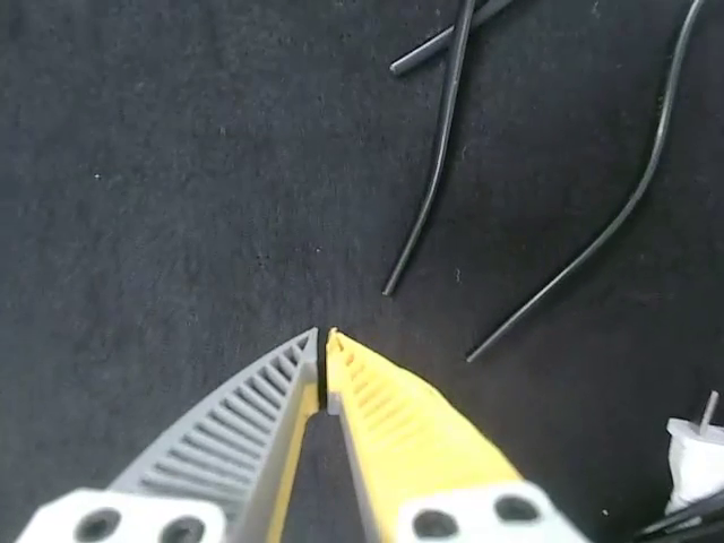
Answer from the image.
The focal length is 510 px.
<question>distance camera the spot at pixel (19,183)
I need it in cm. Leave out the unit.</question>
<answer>17.1</answer>
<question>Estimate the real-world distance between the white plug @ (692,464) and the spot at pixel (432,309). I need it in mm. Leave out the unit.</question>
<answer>93</answer>
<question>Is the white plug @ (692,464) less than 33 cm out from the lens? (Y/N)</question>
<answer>Y</answer>
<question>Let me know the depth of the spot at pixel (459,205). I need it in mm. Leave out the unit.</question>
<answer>163</answer>
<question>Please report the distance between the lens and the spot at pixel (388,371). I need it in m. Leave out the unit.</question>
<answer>0.115</answer>
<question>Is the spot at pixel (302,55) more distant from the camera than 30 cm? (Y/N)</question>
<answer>N</answer>
